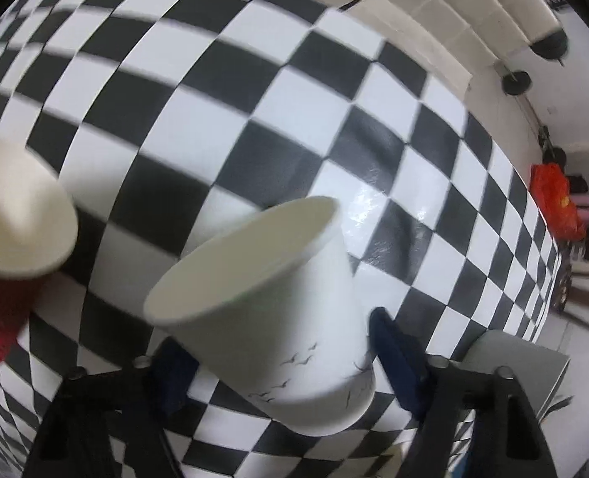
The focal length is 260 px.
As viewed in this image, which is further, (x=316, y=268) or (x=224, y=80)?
(x=224, y=80)

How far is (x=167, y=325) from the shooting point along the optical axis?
0.06 meters

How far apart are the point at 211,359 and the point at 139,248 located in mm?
66

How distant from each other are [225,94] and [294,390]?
128 mm

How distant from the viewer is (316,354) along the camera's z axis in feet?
0.23

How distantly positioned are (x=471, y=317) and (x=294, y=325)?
0.19m

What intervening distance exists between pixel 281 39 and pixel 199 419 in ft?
0.73

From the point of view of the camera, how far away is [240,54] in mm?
104

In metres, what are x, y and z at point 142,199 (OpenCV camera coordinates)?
(-0.069, -0.018, 0.101)

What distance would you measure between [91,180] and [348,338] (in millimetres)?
131

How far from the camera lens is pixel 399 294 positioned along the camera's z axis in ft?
0.47

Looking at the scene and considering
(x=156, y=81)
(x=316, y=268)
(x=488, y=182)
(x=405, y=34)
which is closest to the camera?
(x=316, y=268)

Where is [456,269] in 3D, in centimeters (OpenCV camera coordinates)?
(11.6, 2.2, 15.7)

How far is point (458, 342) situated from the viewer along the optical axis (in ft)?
0.56

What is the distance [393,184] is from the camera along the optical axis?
134mm

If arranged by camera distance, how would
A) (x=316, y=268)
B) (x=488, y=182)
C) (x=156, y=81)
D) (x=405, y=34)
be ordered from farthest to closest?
(x=488, y=182) > (x=405, y=34) > (x=156, y=81) > (x=316, y=268)

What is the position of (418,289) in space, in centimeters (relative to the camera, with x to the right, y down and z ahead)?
(7.9, 3.2, 14.7)

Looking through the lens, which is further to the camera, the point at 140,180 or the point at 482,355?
the point at 482,355

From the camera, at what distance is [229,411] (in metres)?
0.12

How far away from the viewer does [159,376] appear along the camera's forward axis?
6.8 centimetres

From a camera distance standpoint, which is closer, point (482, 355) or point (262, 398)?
point (262, 398)

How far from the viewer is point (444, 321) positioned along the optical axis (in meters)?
0.16

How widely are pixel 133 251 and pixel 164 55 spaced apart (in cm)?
10.1
